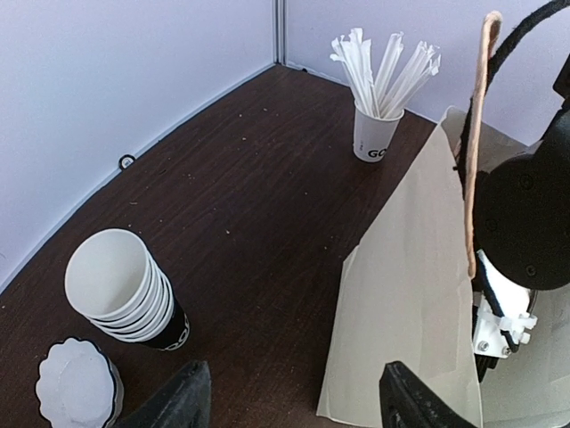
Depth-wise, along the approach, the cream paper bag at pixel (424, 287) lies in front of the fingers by 0.072 m.
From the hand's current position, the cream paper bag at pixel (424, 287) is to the right.
